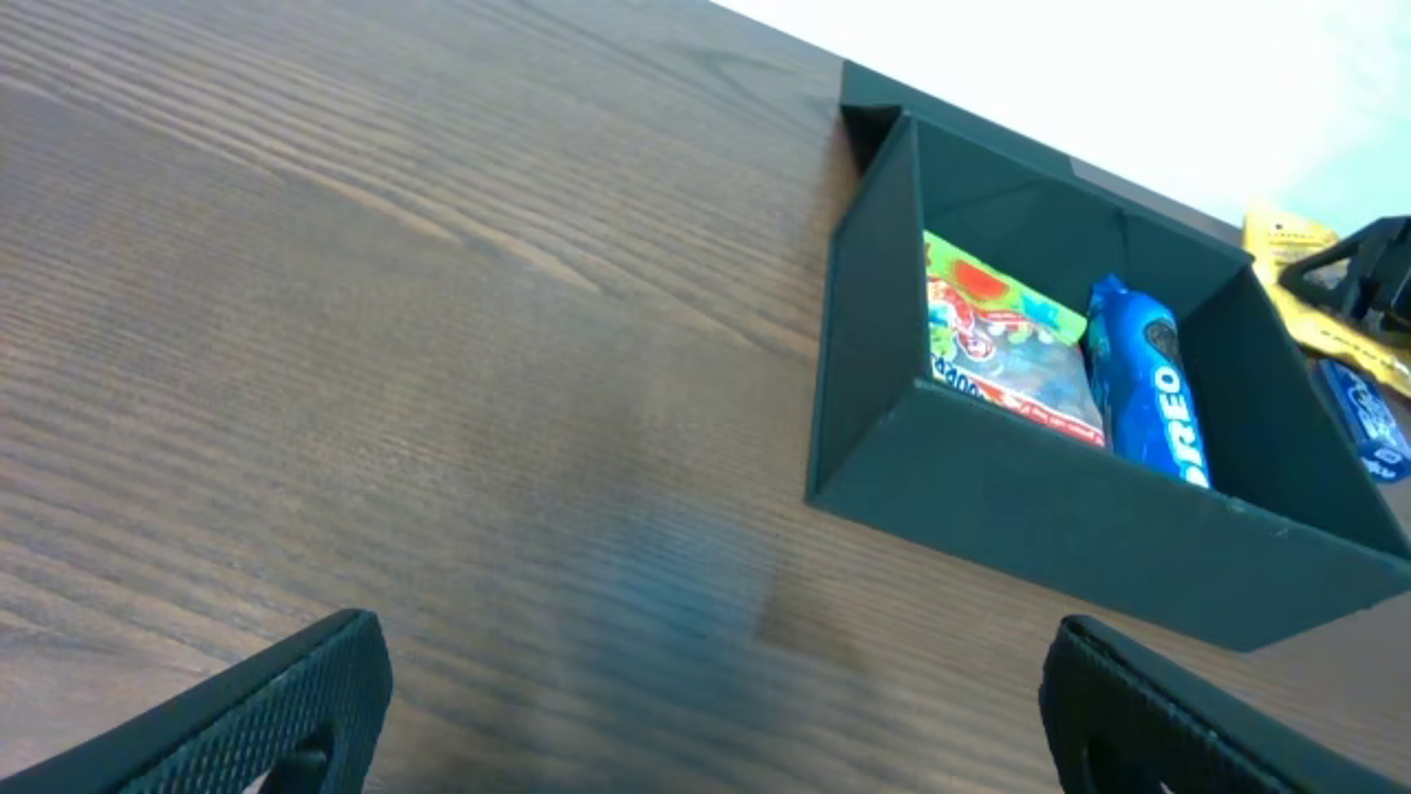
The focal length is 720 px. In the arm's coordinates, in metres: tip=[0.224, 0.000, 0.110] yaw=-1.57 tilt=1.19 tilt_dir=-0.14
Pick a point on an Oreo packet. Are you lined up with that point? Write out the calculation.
Oreo packet: at (1134, 351)
Where the gripper would land if it went straight down: below the image
Gap right in the image ~ 0.238 m
Gap up in the image ~ 0.202 m
Image right, in the arm's axes = (cos(yaw), sin(yaw)) = (cos(-1.57), sin(-1.57)) = (0.001, -1.000)
Image up, in the arm's axes = (-sin(yaw), cos(yaw)) = (1.000, 0.001)
Move = gap right * image right + gap up * image up = 0.238 * (0.001, -1.000) + 0.202 * (1.000, 0.001) = (0.202, -0.238) m
Goal = tip + move = (0.224, 0.000) + (0.202, -0.238) = (0.426, -0.238) m
Distance to move = sqrt(0.202**2 + (-0.238)**2) = 0.312 m
Lined up (within 0.02 m)? 0.312 >= 0.02, so no
